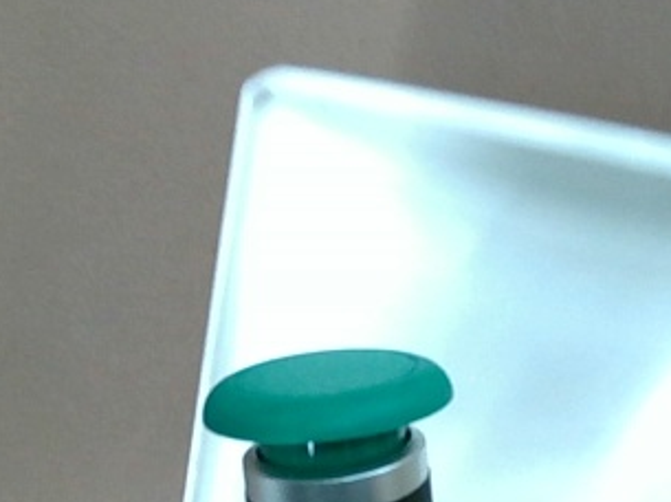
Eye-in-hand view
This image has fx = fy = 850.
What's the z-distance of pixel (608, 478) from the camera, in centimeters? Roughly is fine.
I'd say 27 centimeters.
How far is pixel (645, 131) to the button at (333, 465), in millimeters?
Best guess: 192 millimeters.
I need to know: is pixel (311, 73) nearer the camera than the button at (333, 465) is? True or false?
false
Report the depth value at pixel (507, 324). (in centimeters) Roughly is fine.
Somewhere near 27 centimeters.
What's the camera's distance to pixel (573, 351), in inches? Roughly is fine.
Somewhere near 11 inches.
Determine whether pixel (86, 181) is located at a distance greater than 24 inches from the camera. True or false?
false
